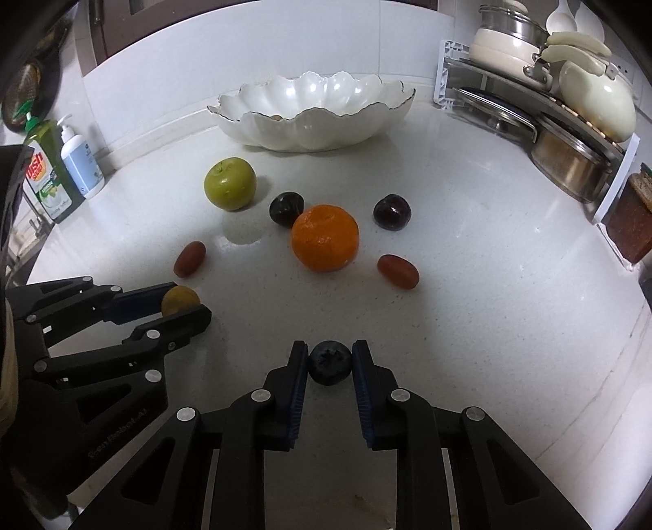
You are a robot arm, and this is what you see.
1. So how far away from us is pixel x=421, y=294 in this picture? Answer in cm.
15.9 cm
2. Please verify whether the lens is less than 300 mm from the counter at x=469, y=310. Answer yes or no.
Yes
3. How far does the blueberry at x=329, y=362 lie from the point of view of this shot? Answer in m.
0.111 m
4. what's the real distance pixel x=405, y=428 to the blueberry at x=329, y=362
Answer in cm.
5.4 cm
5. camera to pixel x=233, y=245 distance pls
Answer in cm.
19.1 cm
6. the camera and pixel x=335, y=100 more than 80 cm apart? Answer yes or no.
No
